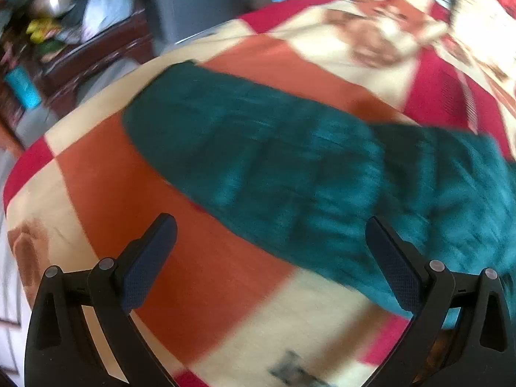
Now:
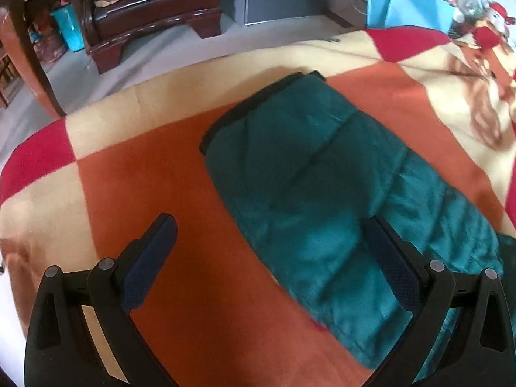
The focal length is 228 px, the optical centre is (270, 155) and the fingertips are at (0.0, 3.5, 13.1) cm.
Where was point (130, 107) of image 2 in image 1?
[82, 117]
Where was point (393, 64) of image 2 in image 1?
[262, 34]
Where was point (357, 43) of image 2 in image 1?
[231, 29]
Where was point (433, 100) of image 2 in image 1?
[299, 48]
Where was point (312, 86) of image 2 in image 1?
[184, 71]
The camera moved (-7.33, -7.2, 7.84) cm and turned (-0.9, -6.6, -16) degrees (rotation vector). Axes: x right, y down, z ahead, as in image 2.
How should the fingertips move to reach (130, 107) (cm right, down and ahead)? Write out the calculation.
In image 1: (82, 117)
Lens distortion: too large to triangulate
Depth ≈ 14.7 cm
Right of the camera ≈ -10.7 cm
Down from the camera ≈ -3.7 cm
From the fingertips = (right, down, depth) - fingertips = (-10.7, -3.7, 14.7) - (0.0, 3.5, 13.1) = (-10.7, -7.2, 1.6) cm
Between the fingers? no
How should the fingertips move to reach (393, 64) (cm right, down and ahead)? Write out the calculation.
In image 1: (262, 34)
Lens distortion: too large to triangulate
Depth ≈ 22.9 cm
Right of the camera ≈ 14.7 cm
Down from the camera ≈ -10.9 cm
From the fingertips = (right, down, depth) - fingertips = (14.7, -10.9, 22.9) - (0.0, 3.5, 13.1) = (14.7, -14.4, 9.8) cm
Between the fingers? no
